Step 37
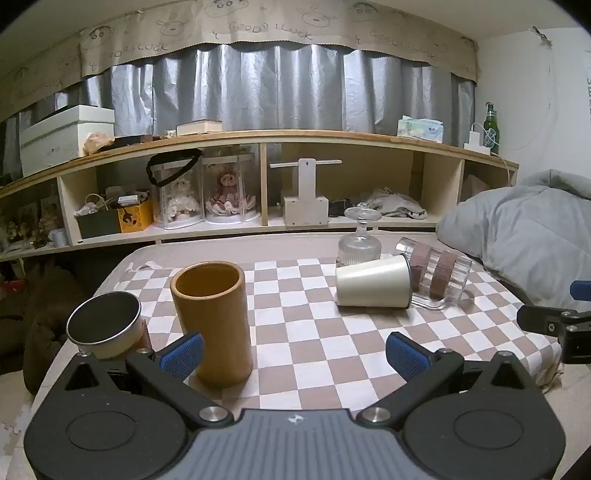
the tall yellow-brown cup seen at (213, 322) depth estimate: 23 centimetres
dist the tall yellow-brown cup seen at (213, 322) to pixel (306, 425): 19 centimetres
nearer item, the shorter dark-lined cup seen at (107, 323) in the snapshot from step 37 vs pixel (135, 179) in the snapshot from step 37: the shorter dark-lined cup seen at (107, 323) in the snapshot from step 37
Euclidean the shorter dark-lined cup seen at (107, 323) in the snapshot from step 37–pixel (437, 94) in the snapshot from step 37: 138 centimetres
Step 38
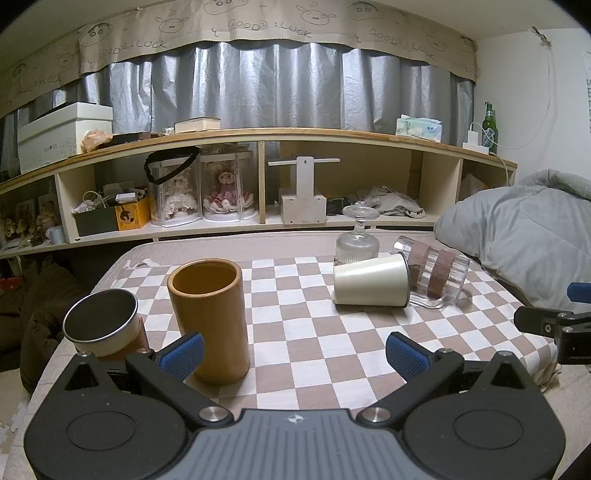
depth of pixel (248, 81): 86 centimetres
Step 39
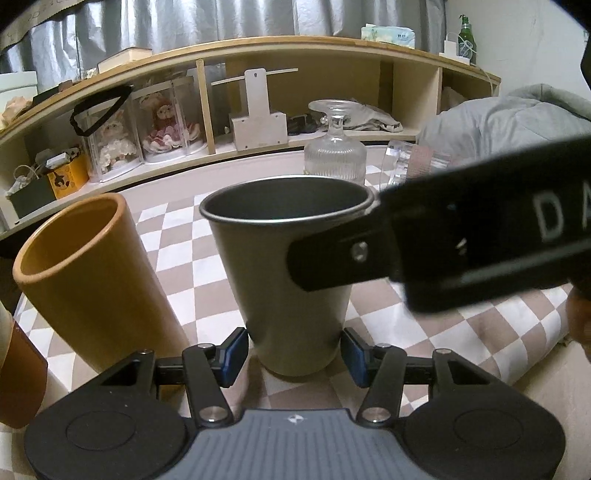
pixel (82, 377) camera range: 16 centimetres
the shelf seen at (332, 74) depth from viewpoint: 76 centimetres
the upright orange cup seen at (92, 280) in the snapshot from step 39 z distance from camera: 9 centimetres
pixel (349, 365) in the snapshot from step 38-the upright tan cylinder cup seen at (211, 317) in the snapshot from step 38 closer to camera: the upright tan cylinder cup seen at (211, 317) in the snapshot from step 38
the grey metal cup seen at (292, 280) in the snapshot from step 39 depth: 10 centimetres
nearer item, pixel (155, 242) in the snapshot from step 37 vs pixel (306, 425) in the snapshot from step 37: pixel (306, 425) in the snapshot from step 37
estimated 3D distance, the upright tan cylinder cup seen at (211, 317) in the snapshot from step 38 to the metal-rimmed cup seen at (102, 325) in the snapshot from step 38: 13 centimetres
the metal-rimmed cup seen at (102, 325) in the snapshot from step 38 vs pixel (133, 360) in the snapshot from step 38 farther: the metal-rimmed cup seen at (102, 325) in the snapshot from step 38
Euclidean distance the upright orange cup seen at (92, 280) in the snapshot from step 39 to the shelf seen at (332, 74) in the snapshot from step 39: 97 centimetres
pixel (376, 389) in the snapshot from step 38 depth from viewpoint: 27 centimetres
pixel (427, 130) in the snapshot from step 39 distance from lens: 63 centimetres
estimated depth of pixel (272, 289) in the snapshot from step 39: 11 centimetres
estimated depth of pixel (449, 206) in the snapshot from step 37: 91 centimetres
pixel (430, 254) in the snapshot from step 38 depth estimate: 40 centimetres
